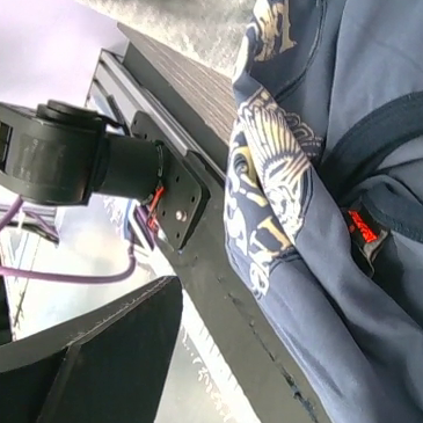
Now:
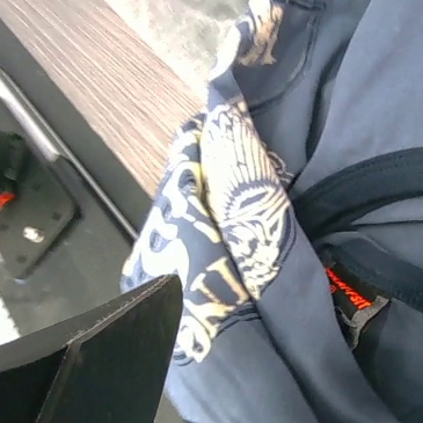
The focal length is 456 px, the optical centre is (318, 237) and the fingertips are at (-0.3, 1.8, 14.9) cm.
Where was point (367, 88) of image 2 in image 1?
[360, 51]
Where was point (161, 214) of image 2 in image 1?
[228, 191]
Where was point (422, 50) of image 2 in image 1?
out of view
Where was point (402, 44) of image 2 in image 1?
[385, 1]
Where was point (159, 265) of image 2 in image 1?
[234, 229]
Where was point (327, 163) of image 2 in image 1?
[340, 125]
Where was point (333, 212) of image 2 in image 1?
[356, 164]
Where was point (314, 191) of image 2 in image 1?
[338, 149]
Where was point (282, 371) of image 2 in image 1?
[315, 296]
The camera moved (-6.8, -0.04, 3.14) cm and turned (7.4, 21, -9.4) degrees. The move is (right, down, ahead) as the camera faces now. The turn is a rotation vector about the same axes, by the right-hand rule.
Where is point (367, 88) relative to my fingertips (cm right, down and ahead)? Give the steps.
Same point in image 1: (360, 51)
Lens distortion: small
With the camera's turn undone = (360, 51) rotated by (-7.4, -21, 9.4) degrees = (217, 109)
Shift in x = 217 − 367 = -150 px
Pixels from centre = 217 − 318 = -101 px
Depth = (focal length × move right − pixels from centre × move ahead) ÷ shift = (456 × (-6.8) − (-101) × 3.14) ÷ (-150) = (-3100.8 − (-317.14)) ÷ (-150) = -2783.66 ÷ (-150) = 18.6 cm
Right of the camera = (x − centre x) × depth ÷ focal length = (367 − 318) × 18.6 ÷ 456 = 2.0 cm
Down from the camera = (y − centre y) × depth ÷ focal length = (88 − 237) × 18.6 ÷ 456 = -6.1 cm
Offset = (right, down, depth) − fingertips = (2.0, -6.1, 18.6) − (-0.3, 1.8, 14.9) = (2.3, -7.9, 3.7) cm
Would closing now pinch that exact spot? no
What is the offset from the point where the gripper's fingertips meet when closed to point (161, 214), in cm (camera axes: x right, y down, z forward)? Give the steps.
Same point in image 1: (228, 191)
Lens distortion: small
With the camera's turn undone = (228, 191) rotated by (-7.4, -21, 9.4) degrees = (39, 217)
Shift in x = 39 − 161 = -122 px
Pixels from centre = 39 − 318 = -279 px
Depth = (focal length × move right − pixels from centre × move ahead) ÷ shift = (456 × (-6.8) − (-279) × 3.14) ÷ (-122) = (-3100.8 − (-876.06)) ÷ (-122) = -2224.74 ÷ (-122) = 18.2 cm
Right of the camera = (x − centre x) × depth ÷ focal length = (161 − 318) × 18.2 ÷ 456 = -6.3 cm
Down from the camera = (y − centre y) × depth ÷ focal length = (214 − 237) × 18.2 ÷ 456 = -0.9 cm
Offset = (right, down, depth) − fingertips = (-6.3, -0.9, 18.2) − (-0.3, 1.8, 14.9) = (-6.0, -2.7, 3.3) cm
Would closing now pinch that exact spot? no
